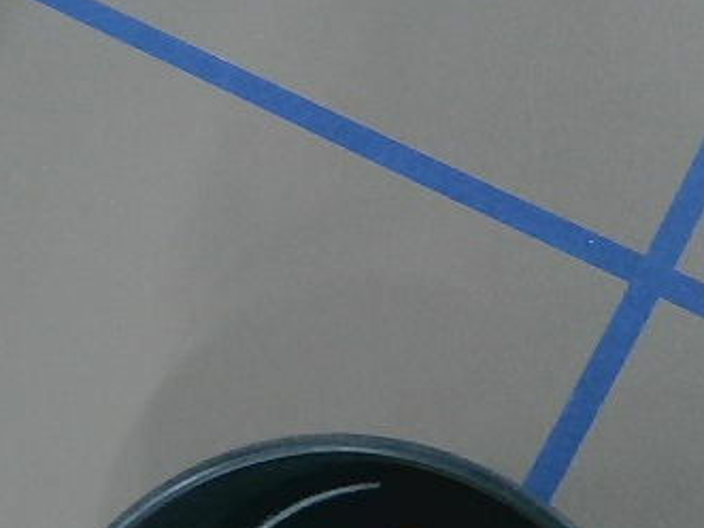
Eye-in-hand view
The spot at <615, 354> lies at roughly 316 mm from the camera.
The spot at <326, 207> lies at roughly 347 mm from the camera.
The spot at <247, 392> lies at roughly 338 mm from the camera.
The spot at <477, 209> lies at roughly 336 mm from the camera.
The spot at <173, 509> lies at roughly 257 mm from the camera.
The spot at <673, 39> lies at roughly 334 mm from the camera.
The Euclidean distance from the spot at <477, 209> to the spot at <673, 39> measures 86 mm.
